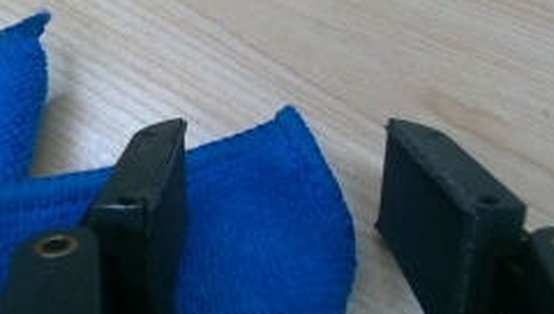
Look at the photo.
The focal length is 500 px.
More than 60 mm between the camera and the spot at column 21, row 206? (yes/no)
yes
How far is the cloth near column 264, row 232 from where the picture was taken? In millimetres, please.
92 mm
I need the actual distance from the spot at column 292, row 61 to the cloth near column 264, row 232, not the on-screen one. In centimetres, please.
5.4 cm
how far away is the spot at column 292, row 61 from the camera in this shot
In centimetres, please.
13.0 cm
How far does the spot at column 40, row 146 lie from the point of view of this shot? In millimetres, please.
118 mm
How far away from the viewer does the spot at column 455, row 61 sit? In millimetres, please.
132 mm
